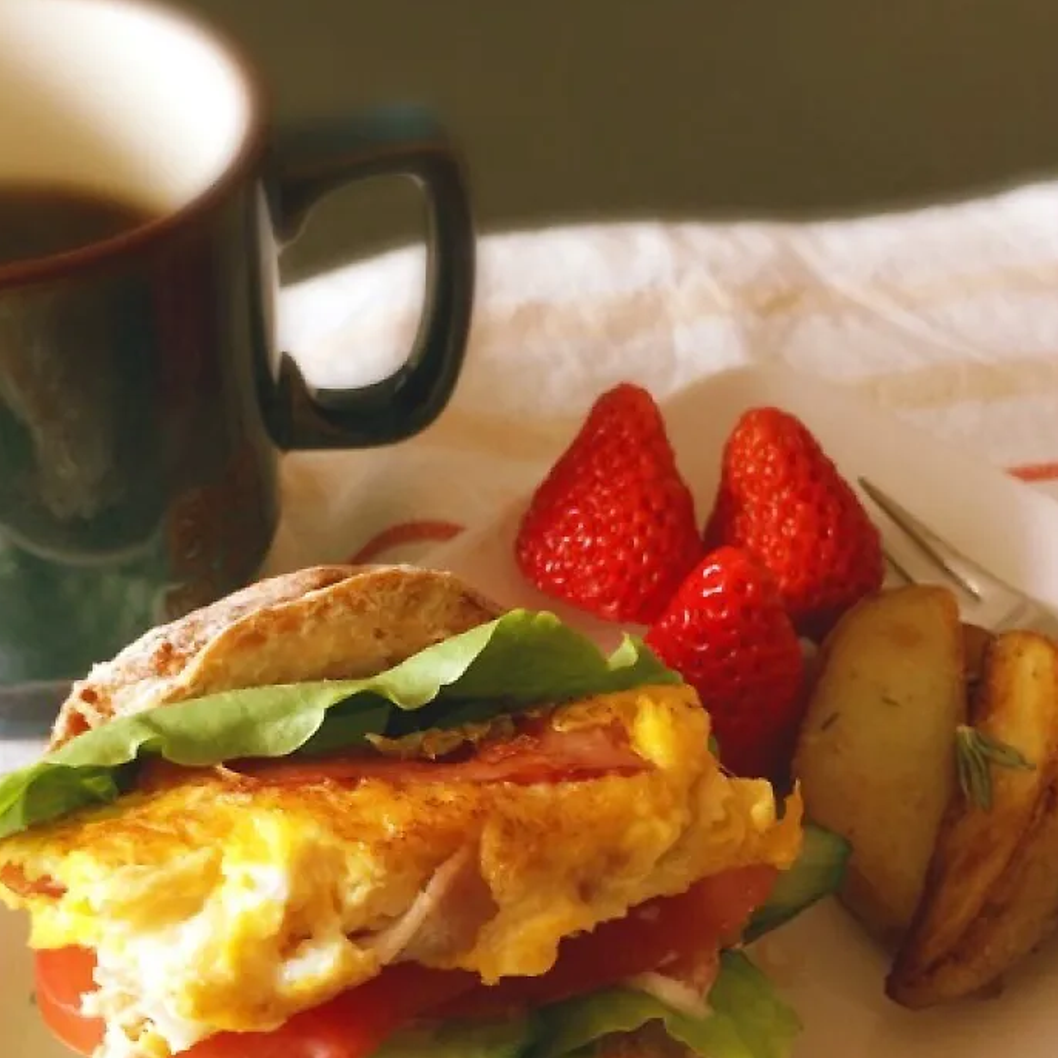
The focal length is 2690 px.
Operator: How far into the scene is the fried egg seen at <360, 870>, counting from the camera? Report lengths in inches. Tell me briefly.
Robot: Somewhere near 12.0 in.
Operator: Which one's nearer, the potato wedge seen at <1012, 830> or the breakfast sandwich seen at <397, 936>? Tell me briefly.
Robot: the breakfast sandwich
Operator: Which of these is closer to the viewer: the spot at <304, 498> or the spot at <1014, 963>? Tell me briefly.
Robot: The spot at <1014, 963>, I think.
Operator: Let me check the distance from the potato wedge seen at <1012, 830> to the strawberry seen at <611, 515>. Report lengths in inches. Tell me briefly.
Robot: Close to 3.4 in.
